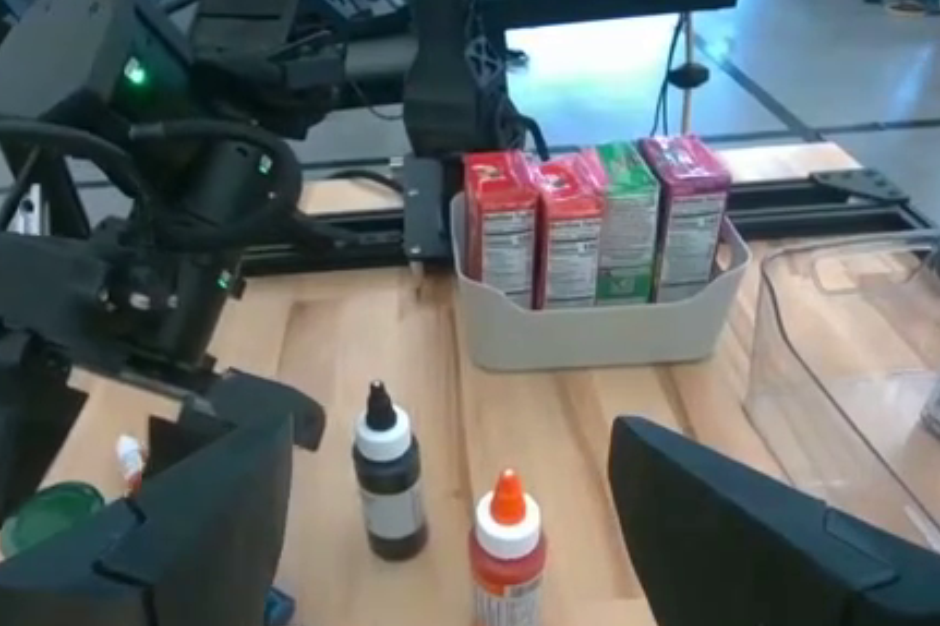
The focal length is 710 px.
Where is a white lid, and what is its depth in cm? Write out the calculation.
Position in the image: (507, 542)
Opposite edges: (476, 525), (539, 525)
Size in the image = 539 − 476 = 63 px
Actual size ≈ 2.7 cm
Distance from the camera = focal length × actual size / size in the image = 710 × 2.7 / 63 = 30.4 cm
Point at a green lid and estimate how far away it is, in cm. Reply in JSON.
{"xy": [62, 502], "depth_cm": 31.2}
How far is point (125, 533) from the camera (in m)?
0.067
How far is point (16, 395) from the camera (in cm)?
30.8
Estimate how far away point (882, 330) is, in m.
0.518
